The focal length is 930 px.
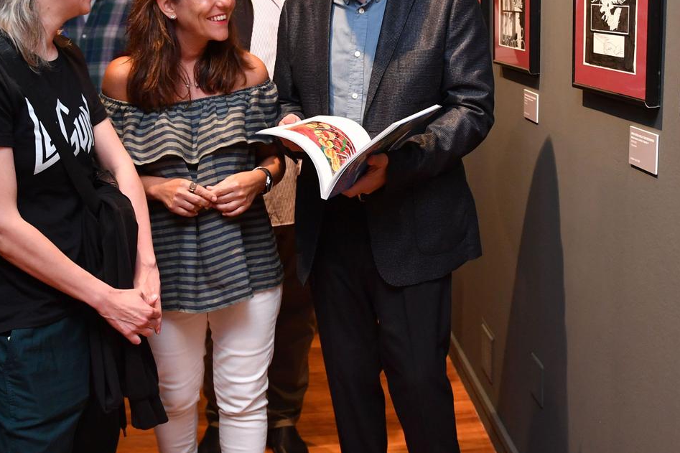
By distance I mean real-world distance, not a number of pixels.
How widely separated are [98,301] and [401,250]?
0.77 m

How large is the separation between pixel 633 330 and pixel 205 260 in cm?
105

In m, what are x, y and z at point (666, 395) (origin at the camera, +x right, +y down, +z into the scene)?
(0.65, 0.34, 1.83)

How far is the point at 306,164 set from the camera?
2.42 meters

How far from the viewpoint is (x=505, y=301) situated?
124 inches

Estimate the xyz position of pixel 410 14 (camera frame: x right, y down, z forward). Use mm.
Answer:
(175, -522, 2293)

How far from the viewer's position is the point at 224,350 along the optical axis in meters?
2.52

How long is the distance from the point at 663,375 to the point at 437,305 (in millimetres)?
709

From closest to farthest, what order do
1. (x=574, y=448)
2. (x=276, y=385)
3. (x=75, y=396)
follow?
(x=75, y=396)
(x=574, y=448)
(x=276, y=385)

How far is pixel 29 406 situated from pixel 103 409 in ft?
0.53

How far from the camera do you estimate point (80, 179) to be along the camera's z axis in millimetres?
1968

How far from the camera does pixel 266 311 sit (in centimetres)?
251

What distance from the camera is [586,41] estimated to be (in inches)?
84.3

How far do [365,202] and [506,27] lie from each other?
937 millimetres

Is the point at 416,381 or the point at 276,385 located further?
the point at 276,385

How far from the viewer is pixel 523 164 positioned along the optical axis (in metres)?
2.86

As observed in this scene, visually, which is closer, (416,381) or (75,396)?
(75,396)

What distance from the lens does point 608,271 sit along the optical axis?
212 centimetres

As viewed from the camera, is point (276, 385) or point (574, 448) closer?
point (574, 448)

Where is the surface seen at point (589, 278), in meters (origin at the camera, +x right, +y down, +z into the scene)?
(0.61, 0.13, 2.26)

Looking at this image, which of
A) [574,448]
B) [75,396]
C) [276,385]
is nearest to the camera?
[75,396]

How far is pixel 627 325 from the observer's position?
2.03 metres

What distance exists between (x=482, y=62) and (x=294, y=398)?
1.48 metres
